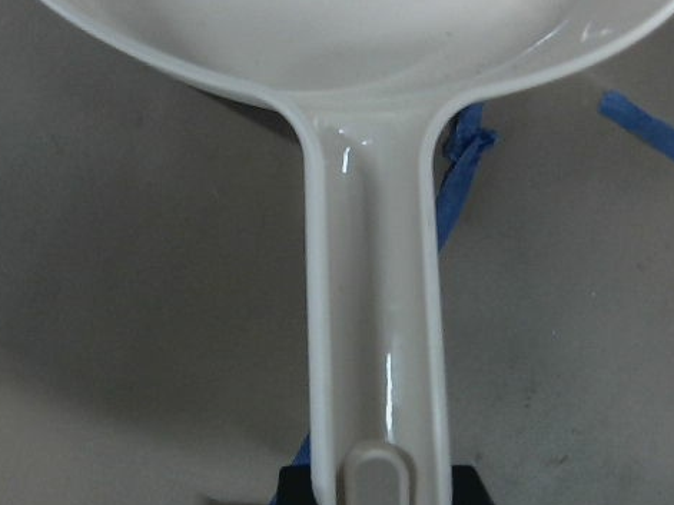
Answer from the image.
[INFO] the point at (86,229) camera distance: 215 mm
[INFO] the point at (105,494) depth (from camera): 218 mm
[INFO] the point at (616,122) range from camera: 238 mm
